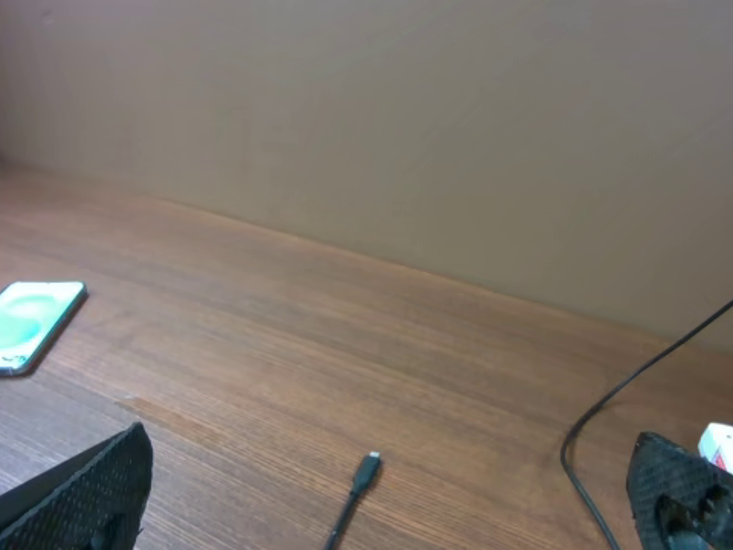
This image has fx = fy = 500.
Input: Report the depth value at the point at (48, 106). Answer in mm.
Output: 841 millimeters
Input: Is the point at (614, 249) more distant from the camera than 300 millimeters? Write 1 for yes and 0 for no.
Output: 1
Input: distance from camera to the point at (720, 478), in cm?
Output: 7.0 centimeters
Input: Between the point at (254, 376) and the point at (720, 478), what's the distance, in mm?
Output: 381 millimeters
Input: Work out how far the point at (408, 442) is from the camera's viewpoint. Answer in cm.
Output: 36.5 centimeters
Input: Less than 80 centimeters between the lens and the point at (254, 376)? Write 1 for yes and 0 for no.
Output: 1
